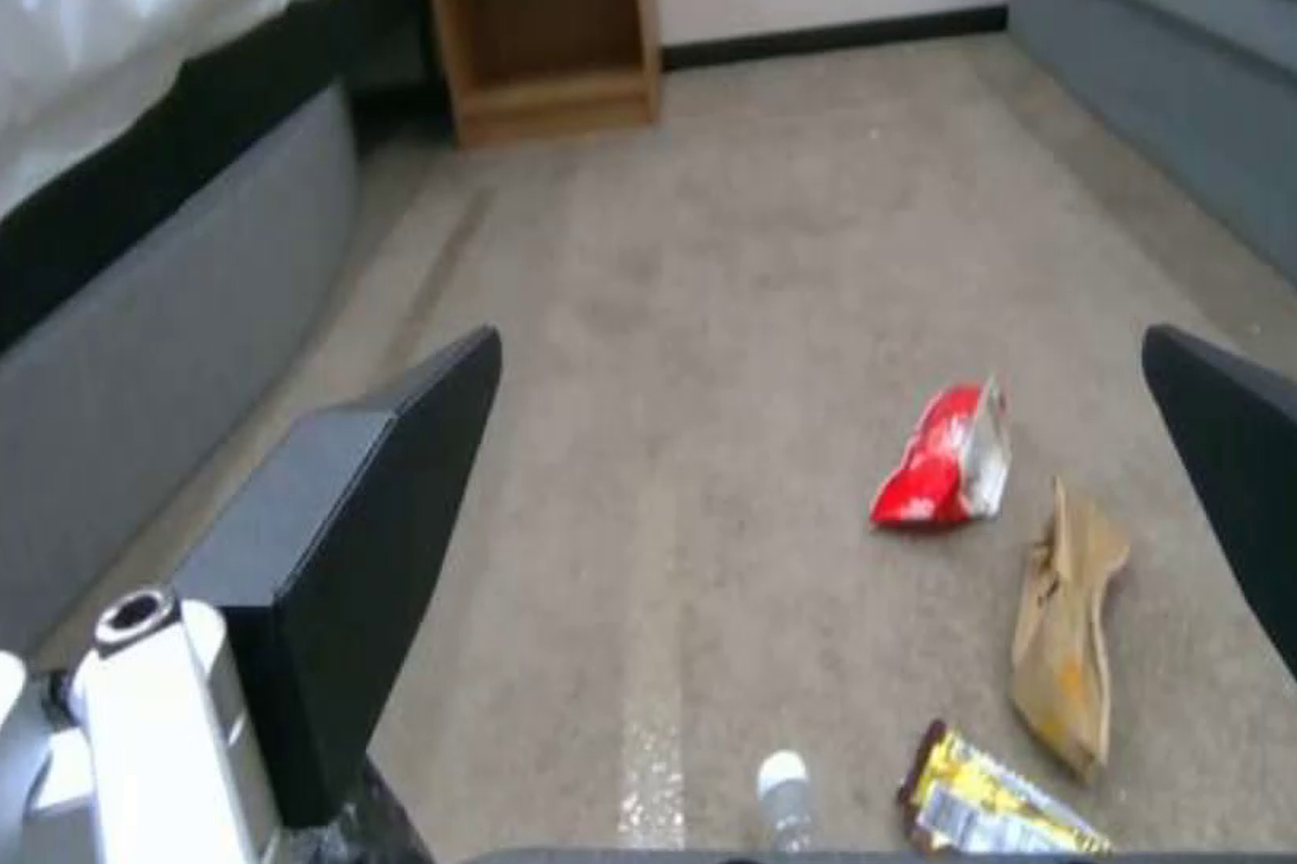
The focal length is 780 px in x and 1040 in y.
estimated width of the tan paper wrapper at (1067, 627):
6.5 centimeters
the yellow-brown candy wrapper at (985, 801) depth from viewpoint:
48.7 centimeters
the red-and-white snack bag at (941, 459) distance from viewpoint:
68.0 centimeters
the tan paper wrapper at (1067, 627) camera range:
52.8 centimeters
